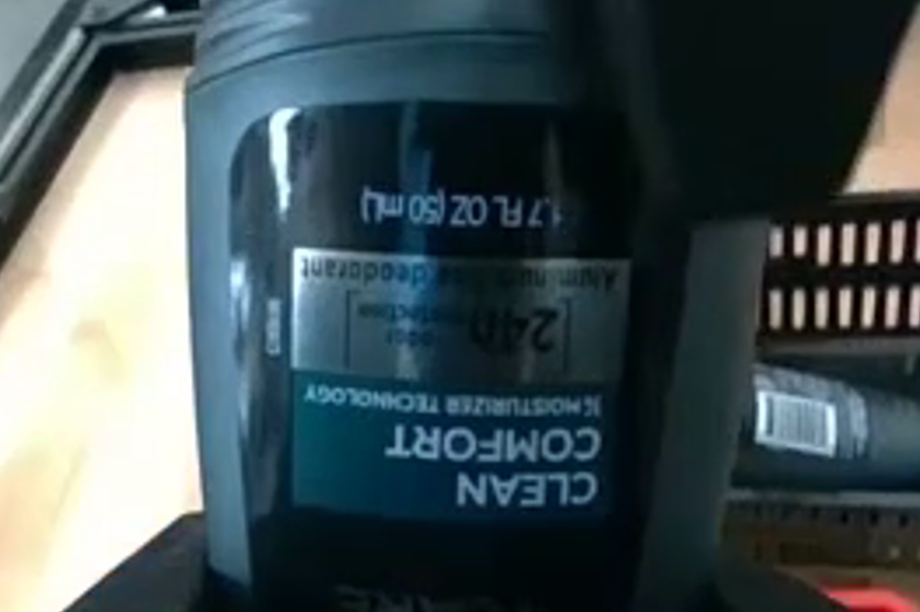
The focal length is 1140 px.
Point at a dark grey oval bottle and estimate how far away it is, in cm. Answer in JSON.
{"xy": [460, 396], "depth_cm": 7.8}
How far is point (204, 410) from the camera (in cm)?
9.1
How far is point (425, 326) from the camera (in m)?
0.077
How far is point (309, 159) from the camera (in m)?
0.078
